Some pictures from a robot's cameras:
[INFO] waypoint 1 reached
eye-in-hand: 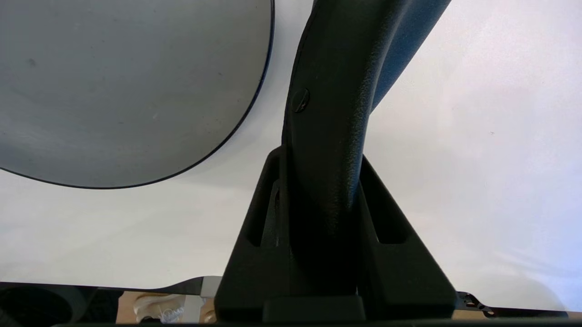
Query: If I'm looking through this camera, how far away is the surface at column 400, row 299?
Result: 6.0 centimetres.
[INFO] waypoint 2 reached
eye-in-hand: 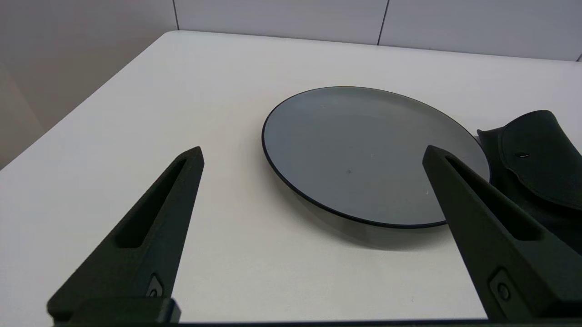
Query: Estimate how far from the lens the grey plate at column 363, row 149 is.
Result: 31.3 centimetres.
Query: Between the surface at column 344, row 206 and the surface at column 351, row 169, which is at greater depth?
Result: The surface at column 351, row 169.
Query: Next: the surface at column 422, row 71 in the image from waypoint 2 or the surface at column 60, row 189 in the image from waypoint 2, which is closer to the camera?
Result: The surface at column 60, row 189 in the image from waypoint 2.
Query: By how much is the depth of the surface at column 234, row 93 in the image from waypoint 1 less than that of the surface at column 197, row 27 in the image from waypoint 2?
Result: 38.6 centimetres.
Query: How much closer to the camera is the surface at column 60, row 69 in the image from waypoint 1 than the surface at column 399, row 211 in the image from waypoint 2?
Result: 7.1 centimetres.
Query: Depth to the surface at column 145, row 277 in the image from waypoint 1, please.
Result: 26.5 centimetres.
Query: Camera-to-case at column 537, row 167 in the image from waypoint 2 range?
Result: 26.3 centimetres.
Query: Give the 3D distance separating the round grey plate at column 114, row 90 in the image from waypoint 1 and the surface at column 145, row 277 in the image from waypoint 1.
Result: 17.0 centimetres.
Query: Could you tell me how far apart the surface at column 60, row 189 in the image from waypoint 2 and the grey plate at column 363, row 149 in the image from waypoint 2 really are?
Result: 28.6 centimetres.
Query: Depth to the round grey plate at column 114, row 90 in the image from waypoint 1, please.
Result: 18.8 centimetres.
